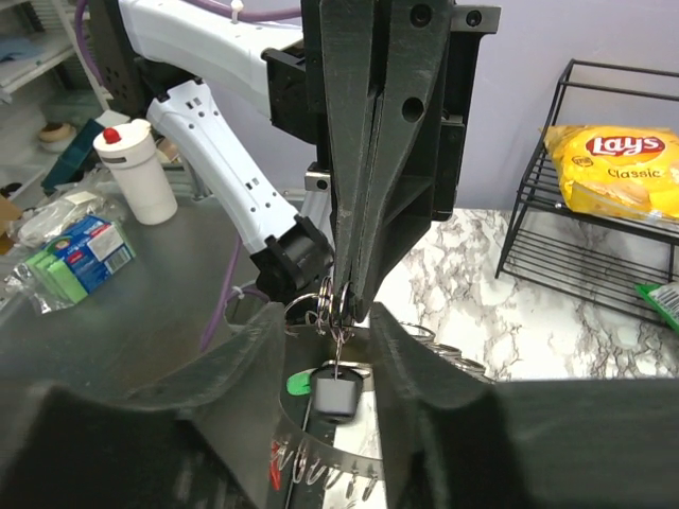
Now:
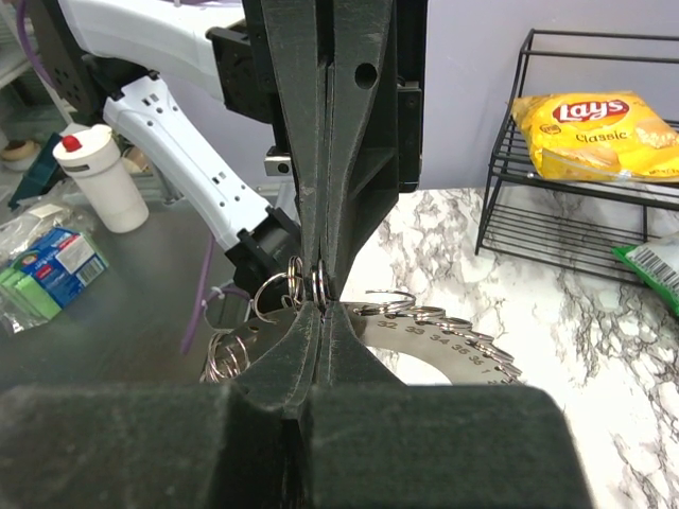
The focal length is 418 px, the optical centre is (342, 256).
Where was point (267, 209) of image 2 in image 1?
[296, 217]
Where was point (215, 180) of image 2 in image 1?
[249, 186]
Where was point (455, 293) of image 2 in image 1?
[472, 315]
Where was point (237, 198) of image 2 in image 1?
[267, 205]
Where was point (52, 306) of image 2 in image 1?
[79, 291]
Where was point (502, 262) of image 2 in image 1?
[521, 288]
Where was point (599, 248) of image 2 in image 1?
[622, 283]
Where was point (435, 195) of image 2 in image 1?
[459, 214]
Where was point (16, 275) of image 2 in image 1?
[49, 258]
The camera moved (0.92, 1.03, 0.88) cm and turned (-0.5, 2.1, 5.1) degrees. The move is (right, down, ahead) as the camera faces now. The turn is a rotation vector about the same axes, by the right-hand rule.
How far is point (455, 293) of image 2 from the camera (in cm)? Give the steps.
Same point in image 1: (472, 315)
Lens distortion: small
With the camera's turn undone = (472, 315) rotated by (0.5, -2.1, -5.1) degrees = (460, 300)
Parallax in y = 300 - 293 = 7 px, too small to triangulate
Depth ~ 56.7 cm
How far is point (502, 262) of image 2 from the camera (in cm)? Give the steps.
Same point in image 1: (521, 288)
Lens distortion: small
With the camera's turn undone = (521, 288) rotated by (0.5, -2.1, -5.1) degrees = (505, 269)
Parallax in y = 269 - 262 = 7 px, too small to triangulate
Depth ~ 59.6 cm
